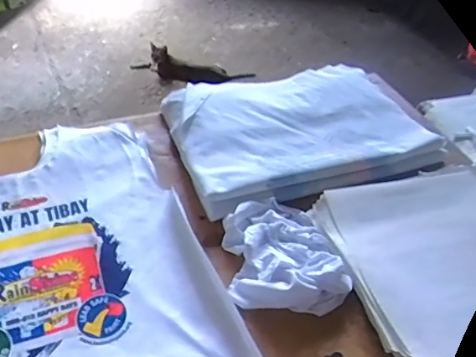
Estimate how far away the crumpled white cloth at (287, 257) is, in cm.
84.0
